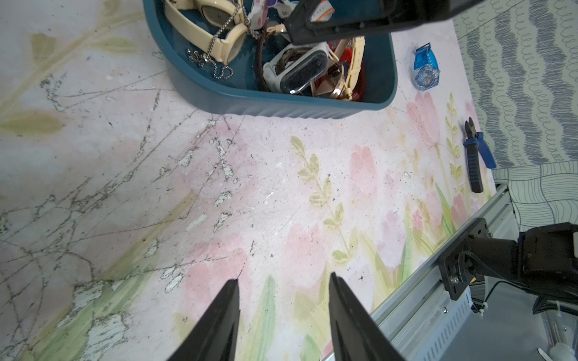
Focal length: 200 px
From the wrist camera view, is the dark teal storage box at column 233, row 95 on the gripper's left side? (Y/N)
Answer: Y
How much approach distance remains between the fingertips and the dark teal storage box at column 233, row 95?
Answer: 0.084 m forward.
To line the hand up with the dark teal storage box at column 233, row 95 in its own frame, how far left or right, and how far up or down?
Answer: 0.035 m left and 0.071 m up.
